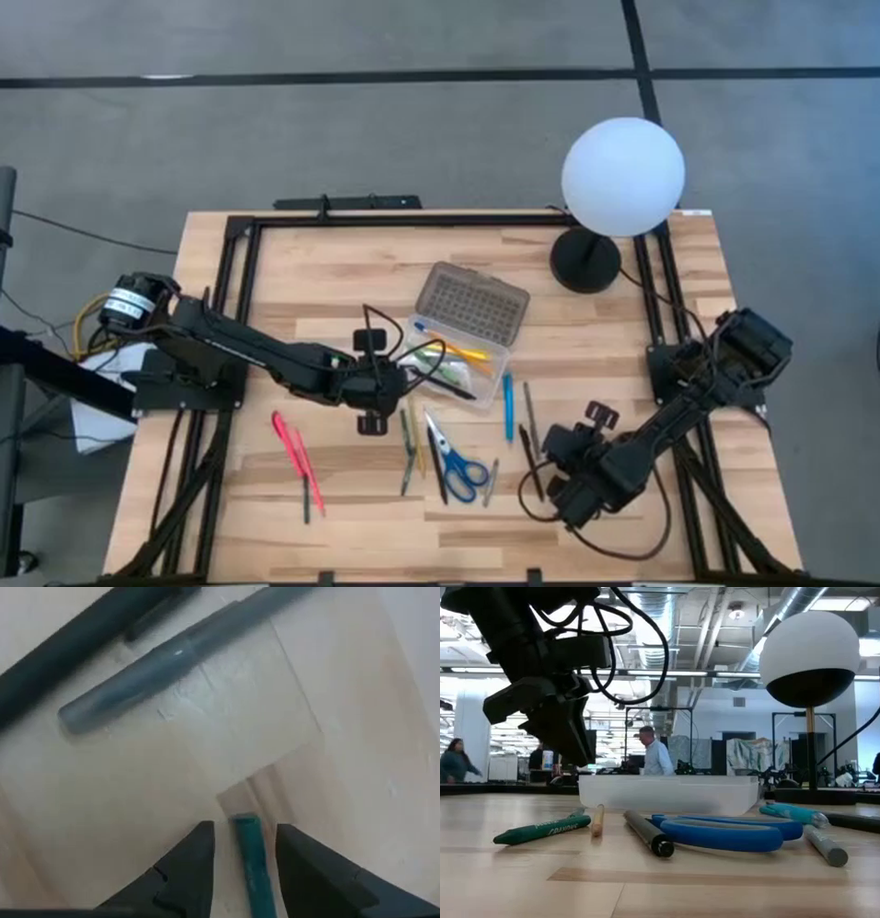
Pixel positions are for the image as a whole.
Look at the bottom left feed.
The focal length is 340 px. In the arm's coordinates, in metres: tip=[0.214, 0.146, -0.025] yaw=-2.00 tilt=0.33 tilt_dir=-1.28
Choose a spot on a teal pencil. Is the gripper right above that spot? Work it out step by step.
Teal pencil: pixel (255, 894)
Going straight down, the gripper lands at: (245, 837)
Error right in the picture ≈ 0.000 m
Error up in the picture ≈ -0.013 m
Picture right, in the arm's axes = (cos(yaw), sin(yaw)) = (cos(-2.00), sin(-2.00)) = (-0.416, -0.909)
Picture up, in the arm's axes = (-sin(yaw), cos(yaw)) = (0.909, -0.416)
Move = error right · picture right + error up · picture up = 0.000 · (-0.416, -0.909) + (-0.013) · (0.909, -0.416) = (-0.012, 0.005) m
New position = tip + move = (0.214, 0.146) + (-0.012, 0.005) = (0.202, 0.151) m
Distance to move = √((-0.012)² + 0.005²) = 0.013 m
Lined up (within 0.02 m)? 0.013 < 0.02, so yes
